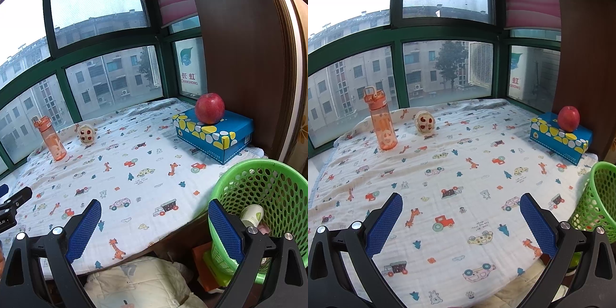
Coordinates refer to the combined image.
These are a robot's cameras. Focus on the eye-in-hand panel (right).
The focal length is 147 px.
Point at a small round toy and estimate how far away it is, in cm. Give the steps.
Position in the image: (424, 123)
Opposite edges: (423, 110), (426, 133)
Apparent size = sqrt((426 - 423)**2 + (133 - 110)**2) = 23 px
Physical size ~ 9.0 cm
Depth = focal length * physical size / apparent size = 147 * 9.0 / 23 = 57.5 cm
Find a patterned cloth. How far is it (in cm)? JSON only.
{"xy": [450, 165], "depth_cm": 42.1}
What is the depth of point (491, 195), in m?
0.33
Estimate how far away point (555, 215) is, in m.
0.26
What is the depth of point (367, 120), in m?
0.60
